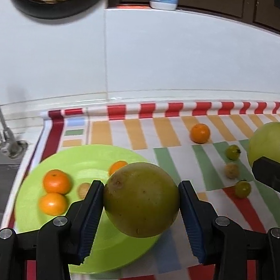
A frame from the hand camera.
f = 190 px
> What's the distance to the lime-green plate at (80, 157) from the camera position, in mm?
318
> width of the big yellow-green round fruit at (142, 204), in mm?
43
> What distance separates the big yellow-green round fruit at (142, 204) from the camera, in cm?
9.4
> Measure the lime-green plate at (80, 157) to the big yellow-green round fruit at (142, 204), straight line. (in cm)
24.7
